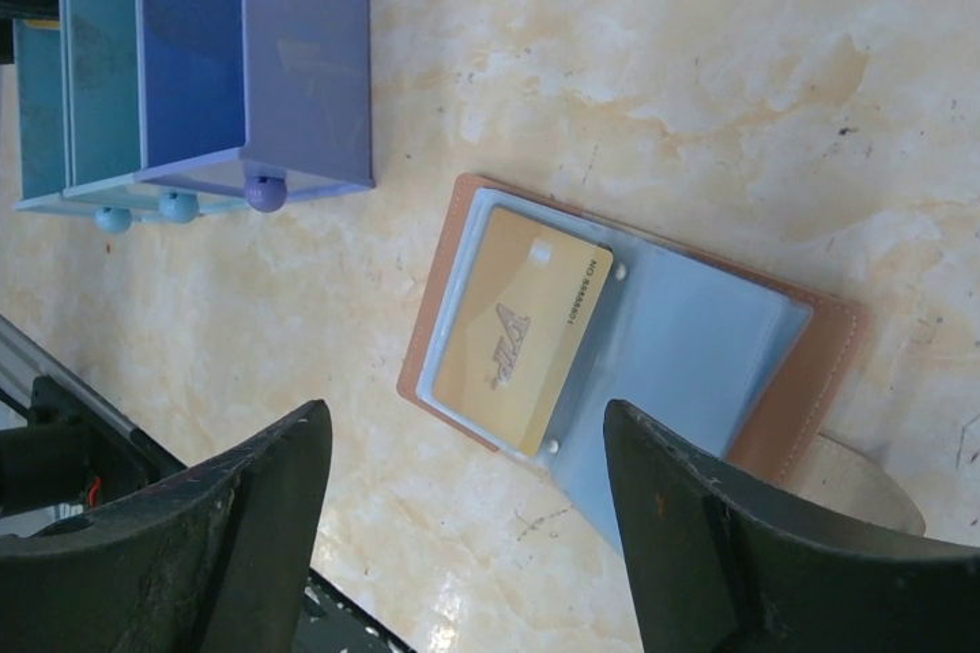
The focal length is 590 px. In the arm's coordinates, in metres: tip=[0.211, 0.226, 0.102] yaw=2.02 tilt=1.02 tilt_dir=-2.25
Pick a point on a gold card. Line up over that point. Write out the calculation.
Gold card: pixel (536, 279)
Where the gripper would land: (596, 388)
Gap right in the picture ≈ -0.023 m
Gap up in the picture ≈ 0.041 m
Picture right, in the arm's axes = (cos(yaw), sin(yaw)) = (cos(2.02), sin(2.02)) = (-0.434, 0.901)
Picture up, in the arm's axes = (-sin(yaw), cos(yaw)) = (-0.901, -0.434)
Move = gap right × picture right + gap up × picture up = -0.023 × (-0.434, 0.901) + 0.041 × (-0.901, -0.434) = (-0.027, -0.039) m
New position = tip + move = (0.211, 0.226) + (-0.027, -0.039) = (0.184, 0.187) m
Distance to move = √((-0.027)² + (-0.039)²) = 0.047 m
Lined up to begin with (within 0.02 m)? 0.047 ≥ 0.02, so no
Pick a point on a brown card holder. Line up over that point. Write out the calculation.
Brown card holder: pixel (781, 427)
Where the gripper would land: (596, 388)
Gap right in the picture ≈ 0.060 m
Gap up in the picture ≈ -0.011 m
Picture right, in the arm's axes = (cos(yaw), sin(yaw)) = (cos(2.02), sin(2.02)) = (-0.434, 0.901)
Picture up, in the arm's axes = (-sin(yaw), cos(yaw)) = (-0.901, -0.434)
Move = gap right × picture right + gap up × picture up = 0.060 × (-0.434, 0.901) + (-0.011) × (-0.901, -0.434) = (-0.016, 0.059) m
New position = tip + move = (0.211, 0.226) + (-0.016, 0.059) = (0.195, 0.285) m
Distance to move = √((-0.016)² + 0.059²) = 0.061 m
Lined up to begin with (within 0.02 m)? 0.061 ≥ 0.02, so no
